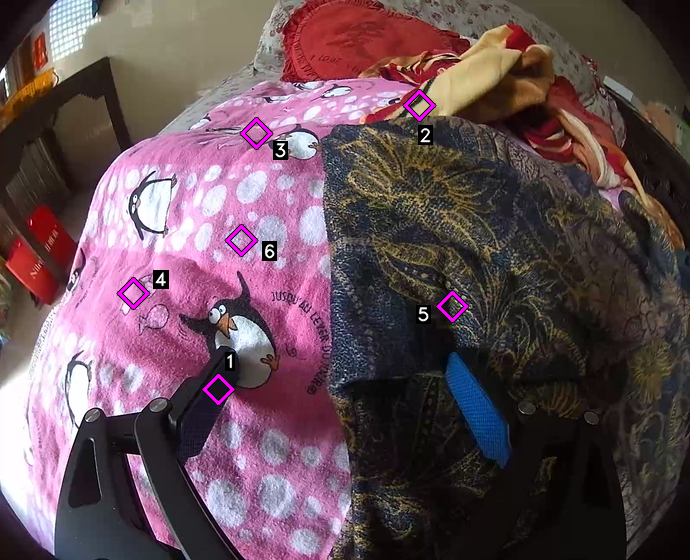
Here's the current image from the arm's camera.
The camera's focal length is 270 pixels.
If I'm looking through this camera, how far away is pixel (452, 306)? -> 109 mm.
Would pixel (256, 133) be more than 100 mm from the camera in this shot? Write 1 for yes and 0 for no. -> 1
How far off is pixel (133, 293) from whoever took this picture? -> 120 mm.
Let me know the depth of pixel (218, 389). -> 87 mm.
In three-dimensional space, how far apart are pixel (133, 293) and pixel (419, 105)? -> 212 mm.
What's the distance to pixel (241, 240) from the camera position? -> 134 mm.
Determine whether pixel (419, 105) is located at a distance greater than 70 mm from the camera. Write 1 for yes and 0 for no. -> 1
